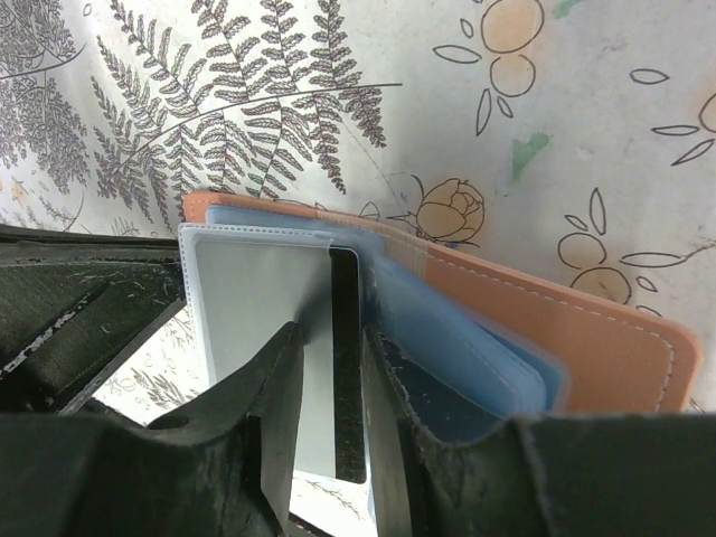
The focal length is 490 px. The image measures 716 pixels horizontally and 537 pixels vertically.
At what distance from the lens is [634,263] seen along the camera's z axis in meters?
0.105

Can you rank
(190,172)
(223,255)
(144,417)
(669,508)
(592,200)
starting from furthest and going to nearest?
(144,417)
(190,172)
(223,255)
(592,200)
(669,508)

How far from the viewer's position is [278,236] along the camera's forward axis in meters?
0.144

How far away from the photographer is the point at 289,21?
0.130 metres

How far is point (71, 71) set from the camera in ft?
0.642

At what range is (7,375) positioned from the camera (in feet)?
0.469

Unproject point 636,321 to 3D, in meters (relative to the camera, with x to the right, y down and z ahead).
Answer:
(0.060, 0.011, 0.106)

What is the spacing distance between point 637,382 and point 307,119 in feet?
0.350

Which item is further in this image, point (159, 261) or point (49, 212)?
point (49, 212)

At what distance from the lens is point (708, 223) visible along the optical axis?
0.096 metres

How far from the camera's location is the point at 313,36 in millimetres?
128

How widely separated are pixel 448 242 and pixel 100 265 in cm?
11.0

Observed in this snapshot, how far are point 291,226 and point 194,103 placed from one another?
0.185 ft

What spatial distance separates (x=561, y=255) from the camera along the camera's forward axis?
11.3 centimetres

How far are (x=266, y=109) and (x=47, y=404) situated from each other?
0.118 metres

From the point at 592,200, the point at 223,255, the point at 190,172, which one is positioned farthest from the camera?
the point at 190,172

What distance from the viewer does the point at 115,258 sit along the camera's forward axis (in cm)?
15.4

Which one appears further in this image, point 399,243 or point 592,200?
point 399,243

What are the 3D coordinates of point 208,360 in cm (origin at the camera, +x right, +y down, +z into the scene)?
(-5.5, 3.4, 17.6)

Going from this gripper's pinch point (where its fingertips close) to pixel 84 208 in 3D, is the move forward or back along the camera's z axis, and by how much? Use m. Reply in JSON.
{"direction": "forward", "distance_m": 0.082}

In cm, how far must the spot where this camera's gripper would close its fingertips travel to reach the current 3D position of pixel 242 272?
3.5

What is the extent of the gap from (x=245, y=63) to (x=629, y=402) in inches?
5.36

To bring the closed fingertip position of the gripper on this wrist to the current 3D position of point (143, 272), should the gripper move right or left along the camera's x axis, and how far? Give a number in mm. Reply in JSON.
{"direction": "left", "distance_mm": 64}

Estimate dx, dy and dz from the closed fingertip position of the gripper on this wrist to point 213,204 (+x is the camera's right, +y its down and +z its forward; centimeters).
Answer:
(-4.3, -4.2, 1.9)

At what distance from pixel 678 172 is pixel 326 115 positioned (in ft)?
0.276

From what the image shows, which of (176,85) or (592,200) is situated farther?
(176,85)

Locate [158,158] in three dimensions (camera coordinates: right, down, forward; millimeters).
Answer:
(-77, -43, 183)
